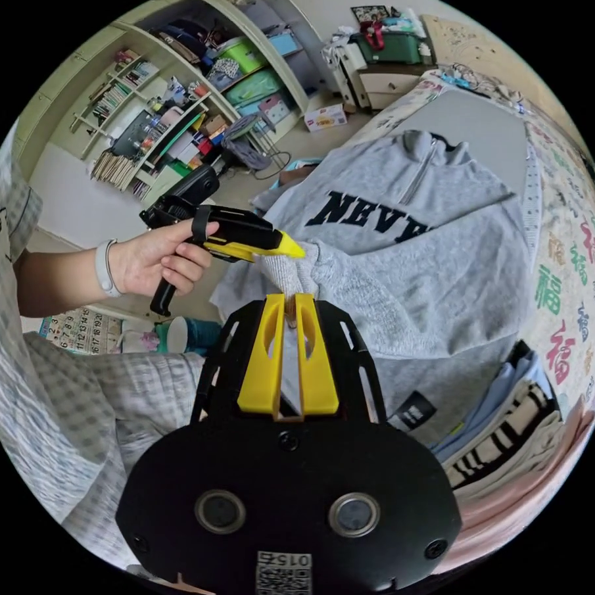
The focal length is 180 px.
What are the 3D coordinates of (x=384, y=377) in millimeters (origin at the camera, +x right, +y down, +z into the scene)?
(145, 130, 269)

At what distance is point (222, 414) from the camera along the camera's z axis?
5.4 centimetres

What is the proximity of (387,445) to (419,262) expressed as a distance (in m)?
0.32

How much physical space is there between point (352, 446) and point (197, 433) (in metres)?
0.05

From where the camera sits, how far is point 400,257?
0.29 meters

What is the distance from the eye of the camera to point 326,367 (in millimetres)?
72

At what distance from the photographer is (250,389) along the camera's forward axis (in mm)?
64

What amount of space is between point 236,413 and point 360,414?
0.147ft

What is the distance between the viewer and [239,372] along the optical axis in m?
0.07

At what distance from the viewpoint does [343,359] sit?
76 mm

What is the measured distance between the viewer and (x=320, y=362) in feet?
0.24

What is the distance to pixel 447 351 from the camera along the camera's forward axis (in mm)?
238

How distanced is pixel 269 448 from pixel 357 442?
0.085 feet

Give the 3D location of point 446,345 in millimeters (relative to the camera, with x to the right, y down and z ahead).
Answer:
(247, 78, 242)

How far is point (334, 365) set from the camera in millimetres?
74

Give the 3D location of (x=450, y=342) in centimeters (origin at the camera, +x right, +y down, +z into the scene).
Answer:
(25.5, 7.4, 24.1)
